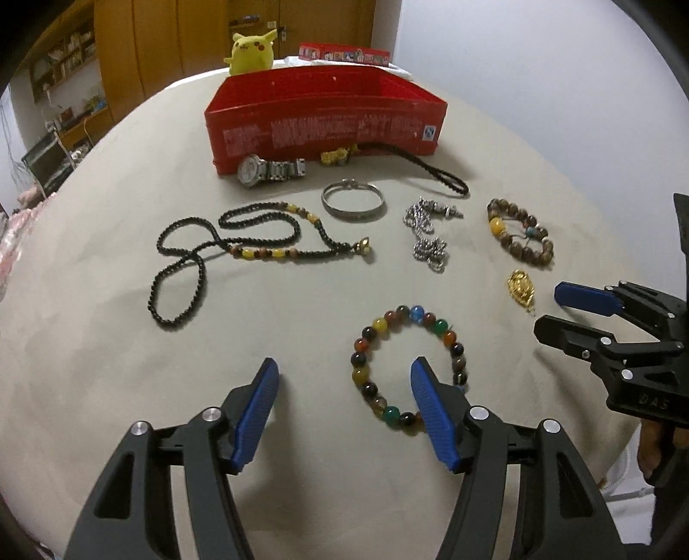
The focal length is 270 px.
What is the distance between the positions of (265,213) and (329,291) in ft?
0.287

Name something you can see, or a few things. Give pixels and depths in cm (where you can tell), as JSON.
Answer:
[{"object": "red packet", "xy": [344, 54]}, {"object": "black braided cord", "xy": [430, 172]}, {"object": "black bead necklace", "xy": [193, 258]}, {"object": "yellow plush toy", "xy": [252, 51]}, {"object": "wooden bead bracelet", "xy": [521, 232]}, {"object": "open red box", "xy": [327, 125], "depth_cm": 20.9}]

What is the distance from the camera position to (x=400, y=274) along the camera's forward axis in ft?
0.531

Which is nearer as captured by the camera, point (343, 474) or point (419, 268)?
point (343, 474)

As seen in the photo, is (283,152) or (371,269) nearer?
(371,269)

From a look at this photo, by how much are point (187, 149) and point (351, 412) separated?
0.343m

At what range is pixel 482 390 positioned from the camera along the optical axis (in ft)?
0.401

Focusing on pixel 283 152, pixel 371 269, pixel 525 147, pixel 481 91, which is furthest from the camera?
pixel 481 91

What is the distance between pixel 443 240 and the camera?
172 millimetres

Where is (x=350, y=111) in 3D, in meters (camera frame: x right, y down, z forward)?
(0.006, -0.167, 0.202)

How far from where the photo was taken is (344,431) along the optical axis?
0.109m

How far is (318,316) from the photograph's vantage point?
0.464 feet

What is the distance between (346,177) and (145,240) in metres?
0.182

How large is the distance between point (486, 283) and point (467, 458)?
0.134 m

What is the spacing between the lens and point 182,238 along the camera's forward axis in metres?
0.169

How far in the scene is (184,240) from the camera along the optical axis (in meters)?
0.168

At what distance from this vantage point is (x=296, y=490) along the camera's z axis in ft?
0.302

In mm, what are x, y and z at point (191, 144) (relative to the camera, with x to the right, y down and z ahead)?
(-199, -193, 262)
